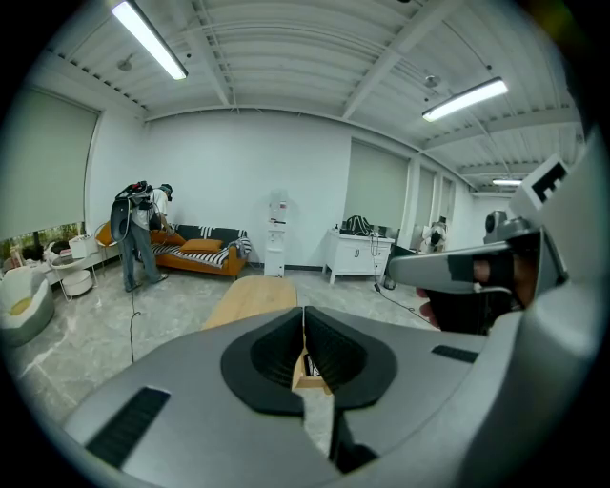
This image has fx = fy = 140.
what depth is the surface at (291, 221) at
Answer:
2.27 metres, roughly.
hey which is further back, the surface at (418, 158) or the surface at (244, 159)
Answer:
Farther: the surface at (418, 158)
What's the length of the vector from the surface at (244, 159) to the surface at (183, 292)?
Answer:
Roughly 2.01 metres.
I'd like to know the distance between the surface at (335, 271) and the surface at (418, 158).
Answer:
Somewhere around 3.10 metres.
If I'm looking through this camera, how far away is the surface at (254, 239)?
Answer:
Around 2.24 metres.
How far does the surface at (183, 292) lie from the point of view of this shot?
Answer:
I'd say 1.34 metres.
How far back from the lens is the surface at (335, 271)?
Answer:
Roughly 2.07 metres from the viewpoint.
